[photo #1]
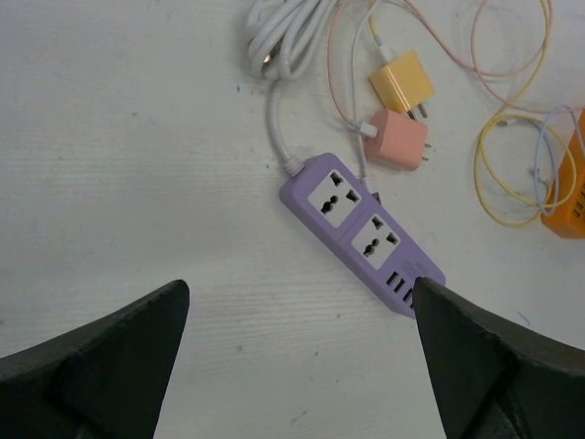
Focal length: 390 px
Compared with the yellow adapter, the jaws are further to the left in the image.
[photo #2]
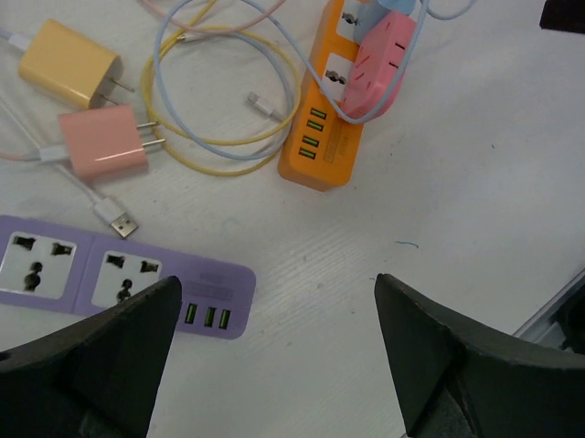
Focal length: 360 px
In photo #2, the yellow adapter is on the left.
